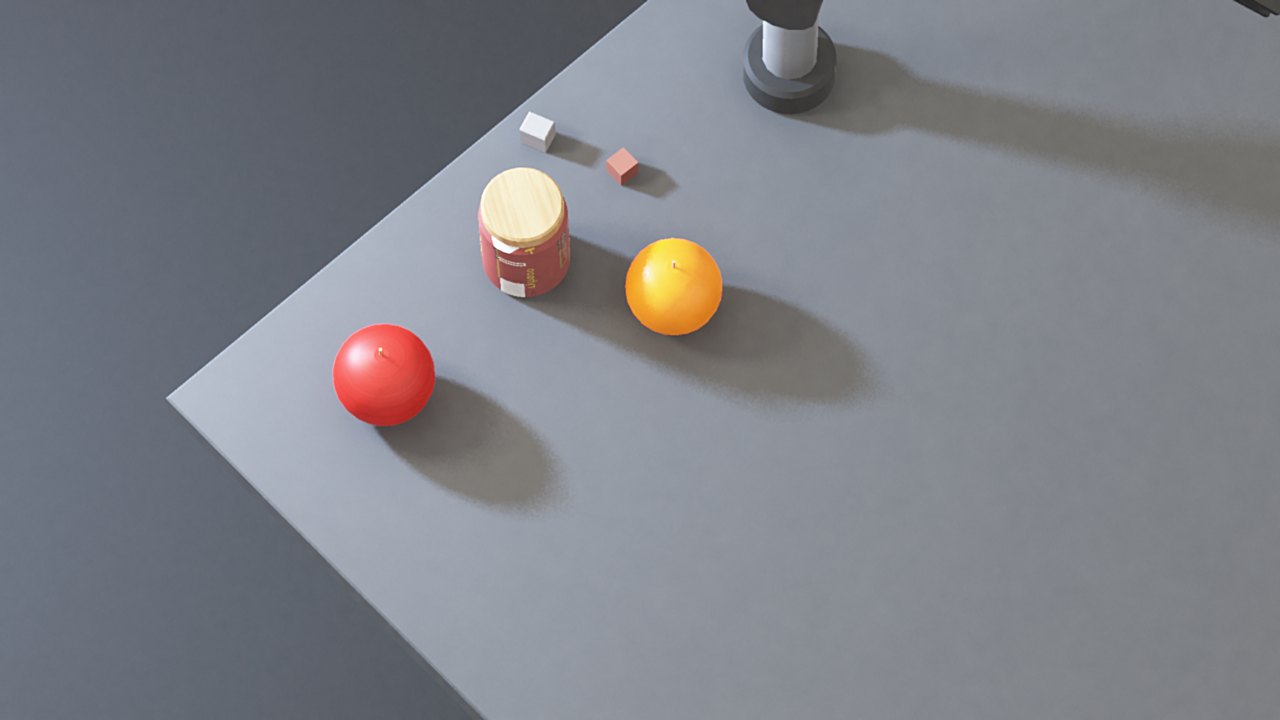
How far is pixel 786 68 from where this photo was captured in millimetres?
3977

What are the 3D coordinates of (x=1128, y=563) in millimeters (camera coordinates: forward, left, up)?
(3844, -387, -161)

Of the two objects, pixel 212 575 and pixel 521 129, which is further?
pixel 212 575

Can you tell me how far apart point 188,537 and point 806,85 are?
0.884 metres

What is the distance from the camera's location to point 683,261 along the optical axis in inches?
152.85

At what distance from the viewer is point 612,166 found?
3979mm

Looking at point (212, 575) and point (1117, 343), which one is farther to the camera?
point (212, 575)

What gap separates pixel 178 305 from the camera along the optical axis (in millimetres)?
4653

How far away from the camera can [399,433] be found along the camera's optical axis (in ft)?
12.790

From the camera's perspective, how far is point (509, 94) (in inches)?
186.91

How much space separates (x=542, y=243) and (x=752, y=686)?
0.393 meters

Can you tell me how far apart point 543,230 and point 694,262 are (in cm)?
12.5

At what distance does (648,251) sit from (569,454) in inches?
6.89

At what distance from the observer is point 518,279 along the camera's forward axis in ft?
12.842

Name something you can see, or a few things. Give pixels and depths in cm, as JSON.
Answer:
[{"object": "block", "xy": [537, 132], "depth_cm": 398.7}, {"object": "jar", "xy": [524, 232], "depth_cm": 386.0}]

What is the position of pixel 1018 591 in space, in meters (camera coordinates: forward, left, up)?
(3.834, -0.299, -0.183)

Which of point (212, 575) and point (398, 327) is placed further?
point (212, 575)

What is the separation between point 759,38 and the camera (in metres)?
4.010
